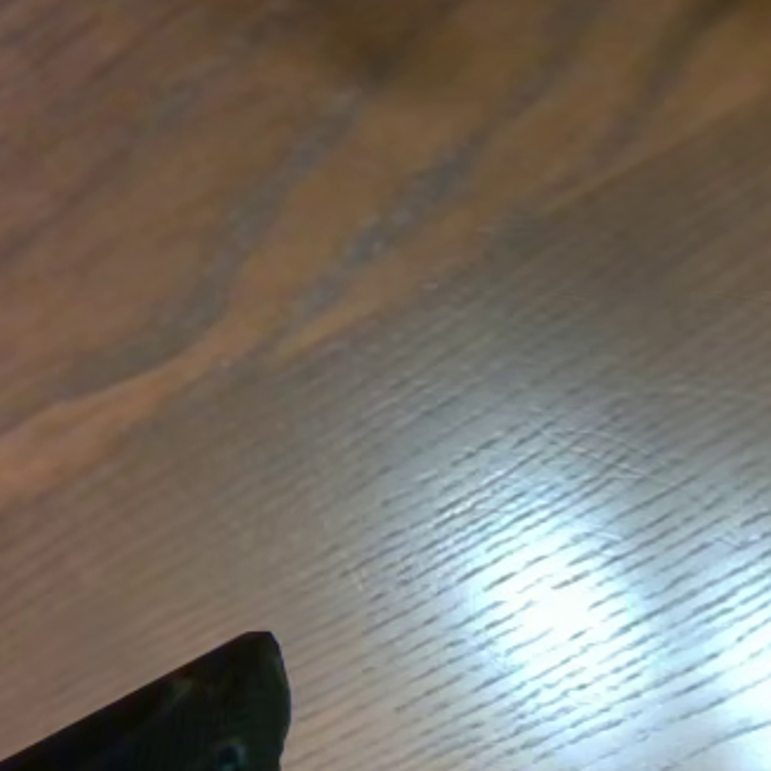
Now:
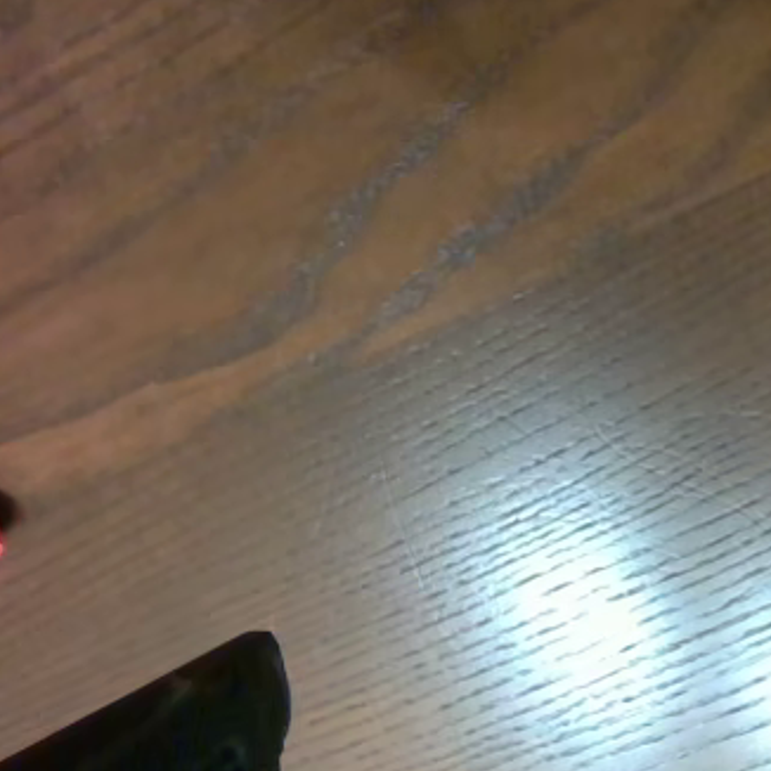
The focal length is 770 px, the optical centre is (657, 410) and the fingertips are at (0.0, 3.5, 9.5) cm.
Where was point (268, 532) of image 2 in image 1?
[197, 547]
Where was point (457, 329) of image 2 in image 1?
[374, 325]
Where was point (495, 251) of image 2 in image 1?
[405, 243]
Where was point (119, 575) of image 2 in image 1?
[42, 604]
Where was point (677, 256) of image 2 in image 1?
[591, 235]
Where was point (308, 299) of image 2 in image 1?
[215, 304]
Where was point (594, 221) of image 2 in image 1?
[503, 205]
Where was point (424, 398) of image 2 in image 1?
[346, 398]
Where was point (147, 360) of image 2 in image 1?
[52, 379]
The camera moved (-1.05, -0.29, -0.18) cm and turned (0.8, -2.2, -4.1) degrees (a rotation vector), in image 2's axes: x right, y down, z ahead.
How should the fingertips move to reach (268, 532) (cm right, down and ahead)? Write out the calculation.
Match in image 1: (197, 547)
Lens distortion: small
With the camera's turn undone = (197, 547) rotated by (-0.8, 2.2, 4.1) degrees = (227, 523)
Shift in x = 227 - 268 = -41 px
Pixels from centre = 227 - 657 = -430 px
Depth = (focal length * move right - pixels from centre * move ahead) / shift = (770 * (-1.05) - (-430) * (-0.18)) / (-41) = (-808.5 - 77.4) / (-41) = -885.9 / (-41) = 21.6 cm
Right of the camera = (x - centre x) * depth / focal length = (268 - 657) * 21.6 / 770 = -10.9 cm
Down from the camera = (y - centre y) * depth / focal length = (532 - 410) * 21.6 / 770 = 3.4 cm
Offset = (right, down, depth) - fingertips = (-10.9, 3.4, 21.6) - (0.0, 3.5, 9.5) = (-10.9, -0.1, 12.1) cm
Between the fingers? no
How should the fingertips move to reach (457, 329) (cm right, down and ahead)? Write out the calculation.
Match in image 1: (374, 325)
Lens distortion: small
With the camera's turn undone = (374, 325) rotated by (-0.8, 2.2, 4.1) degrees = (414, 318)
Shift in x = 414 - 457 = -43 px
Pixels from centre = 414 - 657 = -243 px
Depth = (focal length * move right - pixels from centre * move ahead) / shift = (770 * (-1.05) - (-243) * (-0.18)) / (-43) = (-808.5 - 43.74) / (-43) = -852.24 / (-43) = 19.8 cm
Right of the camera = (x - centre x) * depth / focal length = (457 - 657) * 19.8 / 770 = -5.1 cm
Down from the camera = (y - centre y) * depth / focal length = (329 - 410) * 19.8 / 770 = -2.1 cm
Offset = (right, down, depth) - fingertips = (-5.1, -2.1, 19.8) - (0.0, 3.5, 9.5) = (-5.1, -5.6, 10.3) cm
Between the fingers? no
